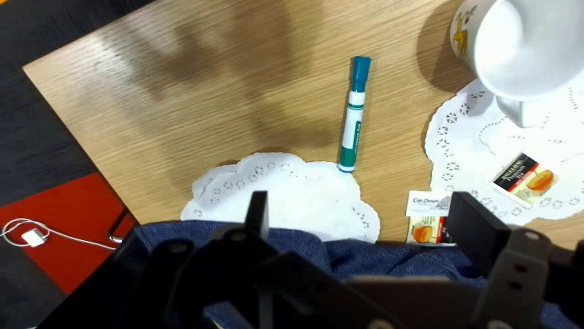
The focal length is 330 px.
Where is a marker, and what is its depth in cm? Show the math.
Position in the image: (352, 119)
Endpoints: (346, 171), (363, 56)
Apparent size = sqrt((363 - 346)**2 + (171 - 56)**2) = 116 px
Actual size ~ 12.9 cm
Depth = focal length * actual size / apparent size = 330 * 12.9 / 116 = 36.7 cm
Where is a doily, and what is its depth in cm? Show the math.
Position in the image: (296, 192)
Endpoints: (195, 180), (371, 207)
Apparent size = sqrt((371 - 195)**2 + (207 - 180)**2) = 178 px
Actual size ~ 22.8 cm
Depth = focal length * actual size / apparent size = 330 * 22.8 / 178 = 42.3 cm
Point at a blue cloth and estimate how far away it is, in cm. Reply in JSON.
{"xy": [388, 257], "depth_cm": 45.0}
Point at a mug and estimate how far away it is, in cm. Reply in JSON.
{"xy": [524, 45], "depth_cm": 28.4}
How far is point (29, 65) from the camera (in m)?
0.366
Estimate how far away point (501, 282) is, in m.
0.086
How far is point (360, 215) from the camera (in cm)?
44.3
